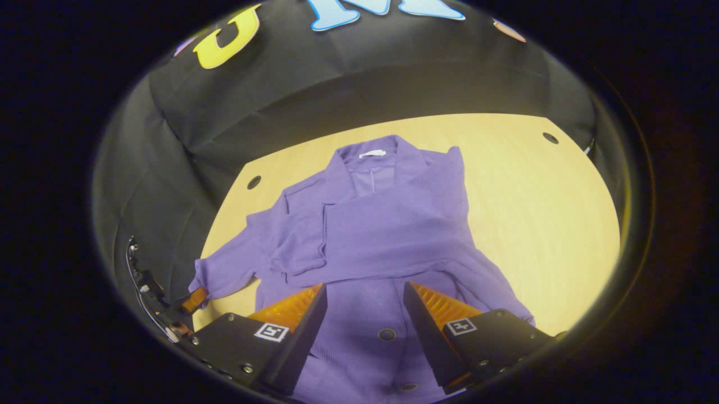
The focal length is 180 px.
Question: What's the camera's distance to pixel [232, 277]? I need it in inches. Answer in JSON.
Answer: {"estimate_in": 11.3}

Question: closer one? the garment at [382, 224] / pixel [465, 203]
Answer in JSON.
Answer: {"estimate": "pixel [465, 203]"}

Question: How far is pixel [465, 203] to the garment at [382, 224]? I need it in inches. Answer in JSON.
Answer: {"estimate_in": 5.0}

